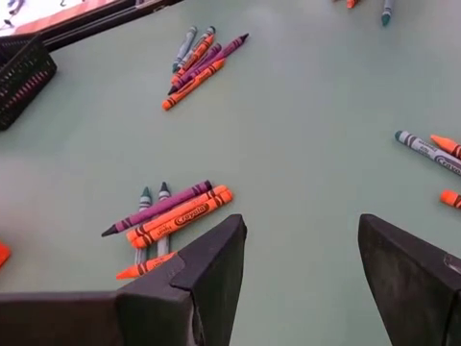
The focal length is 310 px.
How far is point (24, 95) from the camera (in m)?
0.444
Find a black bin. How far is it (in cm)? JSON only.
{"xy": [11, 67], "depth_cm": 42.5}
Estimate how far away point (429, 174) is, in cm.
22.5
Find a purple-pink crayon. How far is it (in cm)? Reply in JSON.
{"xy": [203, 187], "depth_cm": 26.4}
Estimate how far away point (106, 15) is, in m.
0.548
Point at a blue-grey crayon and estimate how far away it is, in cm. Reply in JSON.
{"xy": [424, 148], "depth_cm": 23.1}
